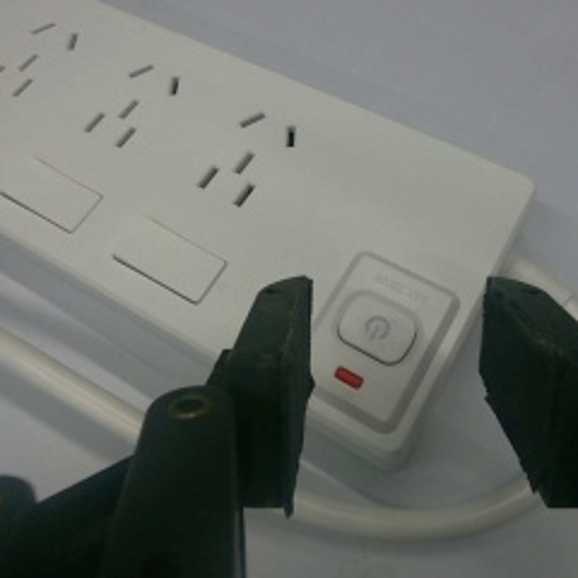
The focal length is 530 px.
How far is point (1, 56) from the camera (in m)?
0.173
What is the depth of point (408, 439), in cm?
11.8
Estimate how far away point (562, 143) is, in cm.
17.9
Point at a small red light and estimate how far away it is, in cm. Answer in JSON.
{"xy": [350, 379], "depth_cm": 12.2}
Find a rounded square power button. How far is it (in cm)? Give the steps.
Pixel: (379, 331)
Endpoints: (344, 311), (411, 344)
Size in the image = sqrt((411 - 344)^2 + (344 - 311)^2) = 75 px
Real size: about 1.8 cm
Depth = focal length * real size / size in the image = 530 * 1.8 / 75 = 12.7 cm
